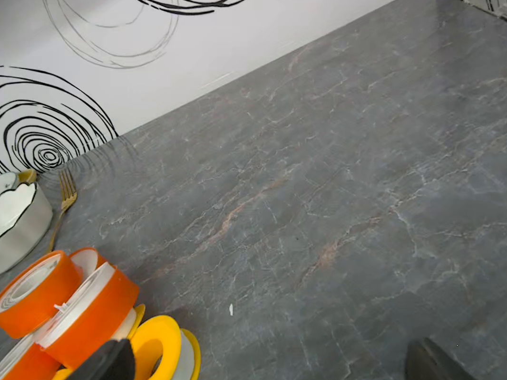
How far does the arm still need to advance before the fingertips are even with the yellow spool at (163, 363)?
The yellow spool at (163, 363) is 3.0 inches ahead.
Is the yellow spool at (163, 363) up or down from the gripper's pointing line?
It's down in the gripper's frame.
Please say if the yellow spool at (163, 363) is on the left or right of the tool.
That's left.
